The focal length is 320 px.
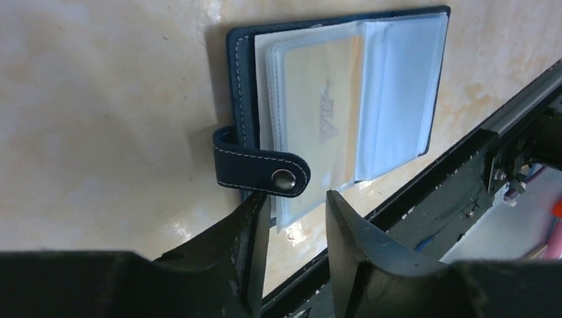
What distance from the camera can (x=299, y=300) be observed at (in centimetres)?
23.8

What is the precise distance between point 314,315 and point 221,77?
20.7cm

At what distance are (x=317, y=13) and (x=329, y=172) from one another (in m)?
0.08

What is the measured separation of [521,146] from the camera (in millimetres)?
343

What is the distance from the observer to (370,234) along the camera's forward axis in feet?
0.29

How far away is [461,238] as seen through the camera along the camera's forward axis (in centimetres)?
37.2

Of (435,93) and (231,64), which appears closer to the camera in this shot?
(231,64)

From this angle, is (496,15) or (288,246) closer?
(288,246)

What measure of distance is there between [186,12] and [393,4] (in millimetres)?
115

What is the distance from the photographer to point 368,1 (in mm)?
161

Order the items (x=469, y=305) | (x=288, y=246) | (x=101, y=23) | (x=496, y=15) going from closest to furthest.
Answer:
1. (x=469, y=305)
2. (x=101, y=23)
3. (x=288, y=246)
4. (x=496, y=15)

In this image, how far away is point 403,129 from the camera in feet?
0.67

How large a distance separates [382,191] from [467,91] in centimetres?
11.0

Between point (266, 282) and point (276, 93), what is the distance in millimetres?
129

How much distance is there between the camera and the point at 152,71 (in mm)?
119

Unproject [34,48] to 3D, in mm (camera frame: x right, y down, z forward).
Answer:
(-74, -33, 99)

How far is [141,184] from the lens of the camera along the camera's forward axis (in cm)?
13.4

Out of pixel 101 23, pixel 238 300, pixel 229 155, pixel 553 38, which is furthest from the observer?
pixel 553 38

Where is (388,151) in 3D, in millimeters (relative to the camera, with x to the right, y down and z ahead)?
(69, -5, 203)

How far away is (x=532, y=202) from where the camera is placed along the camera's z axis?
511mm

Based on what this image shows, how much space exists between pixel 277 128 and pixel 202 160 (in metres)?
0.04

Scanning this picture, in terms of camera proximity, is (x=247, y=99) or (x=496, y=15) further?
(x=496, y=15)

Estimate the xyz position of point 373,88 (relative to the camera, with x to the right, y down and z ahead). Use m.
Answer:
(0.051, -0.039, 0.173)
